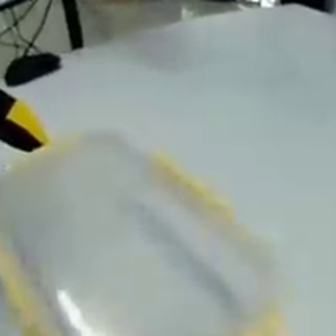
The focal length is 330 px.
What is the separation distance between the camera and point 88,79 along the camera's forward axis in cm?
47.5

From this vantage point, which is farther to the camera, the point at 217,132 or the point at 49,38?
the point at 49,38

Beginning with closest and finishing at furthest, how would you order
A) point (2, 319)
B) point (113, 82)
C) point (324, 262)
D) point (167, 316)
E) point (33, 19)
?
point (167, 316)
point (2, 319)
point (324, 262)
point (113, 82)
point (33, 19)

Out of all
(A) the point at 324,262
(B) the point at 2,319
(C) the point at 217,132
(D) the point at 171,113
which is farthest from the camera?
(D) the point at 171,113

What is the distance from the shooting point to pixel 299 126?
0.35 metres

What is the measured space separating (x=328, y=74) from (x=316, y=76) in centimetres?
3.0

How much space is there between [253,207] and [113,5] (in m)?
4.77

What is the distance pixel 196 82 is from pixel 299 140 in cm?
17.1

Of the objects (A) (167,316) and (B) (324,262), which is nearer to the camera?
(A) (167,316)

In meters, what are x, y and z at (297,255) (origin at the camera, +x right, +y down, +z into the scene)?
(0.094, 0.061, 0.222)

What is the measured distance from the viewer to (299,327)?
179mm

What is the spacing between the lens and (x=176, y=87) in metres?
0.43

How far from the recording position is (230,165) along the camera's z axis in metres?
0.30

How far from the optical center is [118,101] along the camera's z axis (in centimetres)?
40.9

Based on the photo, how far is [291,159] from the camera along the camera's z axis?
305mm

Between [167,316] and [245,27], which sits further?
[245,27]

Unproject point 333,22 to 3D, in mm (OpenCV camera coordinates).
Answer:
(450, -405, 765)

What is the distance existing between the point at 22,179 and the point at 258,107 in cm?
28.0

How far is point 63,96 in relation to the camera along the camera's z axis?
43.5 cm

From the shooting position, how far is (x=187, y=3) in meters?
4.11

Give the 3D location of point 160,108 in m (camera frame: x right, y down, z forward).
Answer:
(-0.008, -0.069, 0.387)

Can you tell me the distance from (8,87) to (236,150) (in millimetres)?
387

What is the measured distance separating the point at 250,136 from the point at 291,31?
0.45m
